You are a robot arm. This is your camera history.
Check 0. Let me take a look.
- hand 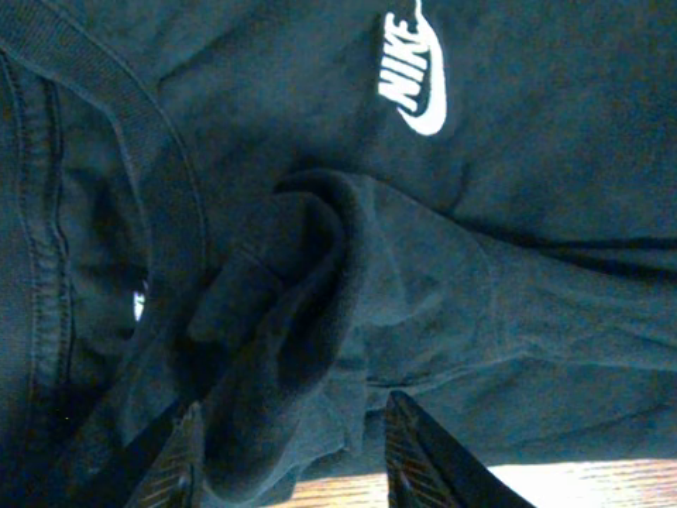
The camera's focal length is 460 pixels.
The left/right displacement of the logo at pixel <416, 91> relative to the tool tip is 3.9 cm right.
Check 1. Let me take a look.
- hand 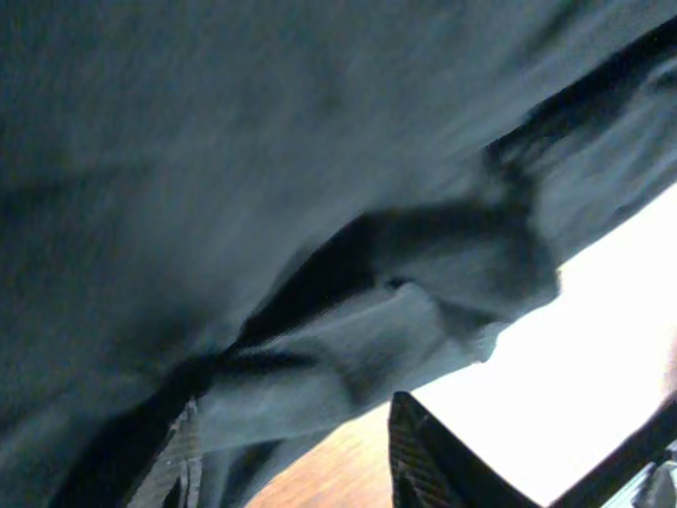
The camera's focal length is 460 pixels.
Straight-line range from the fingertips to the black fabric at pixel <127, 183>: 5.8 cm.
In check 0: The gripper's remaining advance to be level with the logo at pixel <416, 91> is 8.7 cm.
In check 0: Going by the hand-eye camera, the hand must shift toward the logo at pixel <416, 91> up.
